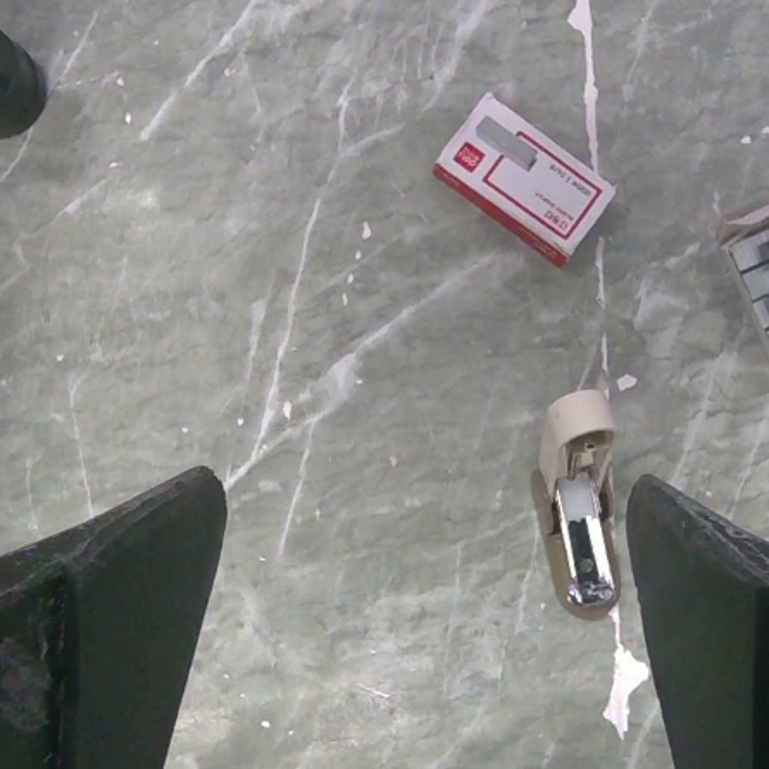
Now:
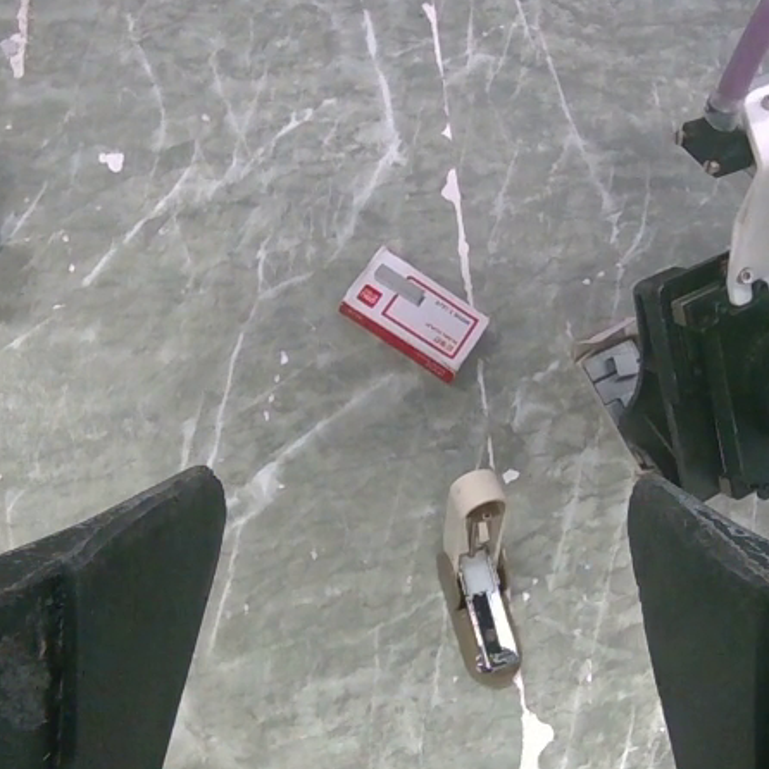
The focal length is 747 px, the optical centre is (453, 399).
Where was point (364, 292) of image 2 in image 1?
[463, 152]
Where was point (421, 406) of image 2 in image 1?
[525, 293]
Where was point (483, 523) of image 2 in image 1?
[586, 452]
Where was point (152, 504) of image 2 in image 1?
on the gripper
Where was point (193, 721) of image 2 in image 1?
[262, 626]
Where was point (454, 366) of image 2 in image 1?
[568, 248]
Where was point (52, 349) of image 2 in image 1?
[110, 215]
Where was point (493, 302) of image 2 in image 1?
[624, 165]
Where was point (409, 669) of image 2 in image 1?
[492, 592]
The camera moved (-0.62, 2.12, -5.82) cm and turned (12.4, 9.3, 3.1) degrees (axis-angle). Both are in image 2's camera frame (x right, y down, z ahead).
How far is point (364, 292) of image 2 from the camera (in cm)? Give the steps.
Same point in image 1: (463, 152)
Lens distortion: small
Without the rotation = (463, 152) rotated by (-12.4, -9.3, -3.1) degrees = (334, 323)
Disparity in y = 323 − 292 = 31 px
Pixels from centre = 323 − 399 = -76 px
Depth = (focal length × move down − pixels from centre × move ahead) / disparity = (747 × 2.12 − (-76) × (-5.82)) / 31 = (1583.64 − 442.32) / 31 = 1141.32 / 31 = 36.8 cm
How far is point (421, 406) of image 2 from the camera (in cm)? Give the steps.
Same point in image 1: (525, 293)
Lens distortion: small
Without the rotation = (525, 293) rotated by (-12.4, -9.3, -3.1) degrees = (402, 455)
Disparity in y = 455 − 406 = 49 px
Pixels from centre = 455 − 399 = 56 px
Depth = (focal length × move down − pixels from centre × move ahead) / disparity = (747 × 2.12 − 56 × (-5.82)) / 49 = (1583.64 − (-325.92)) / 49 = 1909.56 / 49 = 39.0 cm
